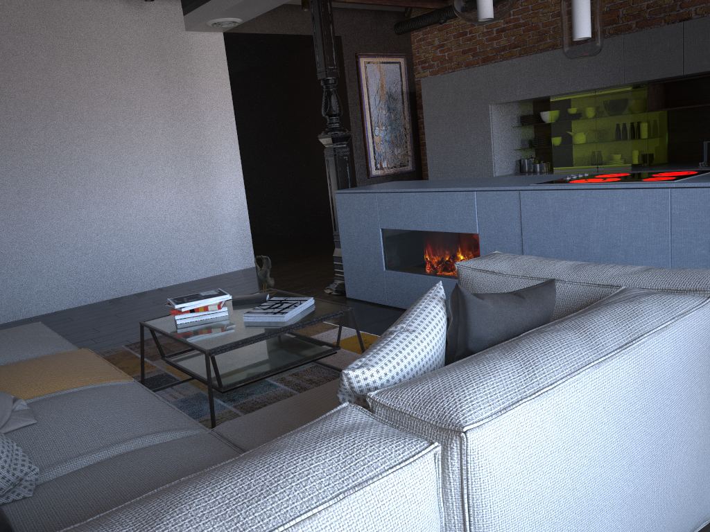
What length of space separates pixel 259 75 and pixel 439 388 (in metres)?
8.14

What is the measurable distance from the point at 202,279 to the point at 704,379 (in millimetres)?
5250

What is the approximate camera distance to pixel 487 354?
4.50 feet

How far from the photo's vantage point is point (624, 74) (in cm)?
504

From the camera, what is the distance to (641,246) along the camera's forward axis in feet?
9.31

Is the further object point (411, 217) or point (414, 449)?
point (411, 217)

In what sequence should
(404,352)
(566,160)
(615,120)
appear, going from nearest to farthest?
1. (404,352)
2. (615,120)
3. (566,160)

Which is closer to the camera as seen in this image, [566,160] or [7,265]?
[7,265]

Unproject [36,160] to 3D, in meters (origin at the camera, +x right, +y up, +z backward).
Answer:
(-2.72, 0.94, -5.25)

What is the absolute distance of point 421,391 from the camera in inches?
46.6

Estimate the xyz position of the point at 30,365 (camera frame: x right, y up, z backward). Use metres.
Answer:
(-1.32, -0.39, -2.50)

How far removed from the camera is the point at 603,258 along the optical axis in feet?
9.84

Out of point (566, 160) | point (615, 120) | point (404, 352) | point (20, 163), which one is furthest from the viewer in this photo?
point (566, 160)

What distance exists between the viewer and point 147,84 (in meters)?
5.77

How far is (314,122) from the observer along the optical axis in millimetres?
7838

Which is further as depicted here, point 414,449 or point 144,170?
point 144,170

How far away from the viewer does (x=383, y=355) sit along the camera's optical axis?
134cm

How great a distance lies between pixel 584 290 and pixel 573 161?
4306 millimetres

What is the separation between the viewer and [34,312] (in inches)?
210

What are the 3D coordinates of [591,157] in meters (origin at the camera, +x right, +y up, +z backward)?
(2.22, 1.06, -5.78)

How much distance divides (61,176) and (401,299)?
129 inches

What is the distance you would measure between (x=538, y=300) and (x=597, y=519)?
606 millimetres

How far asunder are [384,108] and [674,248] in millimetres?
5253
